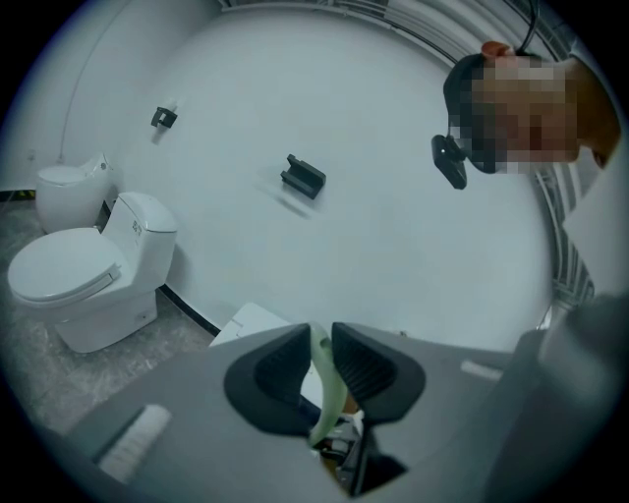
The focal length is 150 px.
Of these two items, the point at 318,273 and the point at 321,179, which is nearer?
the point at 321,179

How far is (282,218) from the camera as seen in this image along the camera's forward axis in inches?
25.55

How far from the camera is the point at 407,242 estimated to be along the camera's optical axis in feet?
2.103

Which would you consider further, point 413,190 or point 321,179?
point 413,190

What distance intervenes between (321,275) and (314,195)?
36.3cm

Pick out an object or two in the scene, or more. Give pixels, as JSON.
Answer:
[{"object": "toilet brush", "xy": [324, 393]}]

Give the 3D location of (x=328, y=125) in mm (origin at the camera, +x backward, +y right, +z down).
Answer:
(-566, 51, -591)

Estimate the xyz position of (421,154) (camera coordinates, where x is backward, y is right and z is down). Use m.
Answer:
(-0.565, 0.510, -0.479)

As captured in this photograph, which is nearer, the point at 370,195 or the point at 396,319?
the point at 370,195

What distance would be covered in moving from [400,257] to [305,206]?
507 mm

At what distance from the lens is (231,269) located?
69.6 centimetres

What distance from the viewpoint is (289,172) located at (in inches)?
23.99

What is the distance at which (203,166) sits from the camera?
61.1 centimetres

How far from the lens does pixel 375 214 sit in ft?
2.062

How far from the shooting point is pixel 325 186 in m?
0.619

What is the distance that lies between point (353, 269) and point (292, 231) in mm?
331

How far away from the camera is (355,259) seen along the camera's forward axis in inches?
26.22

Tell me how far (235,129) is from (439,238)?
46.97 inches
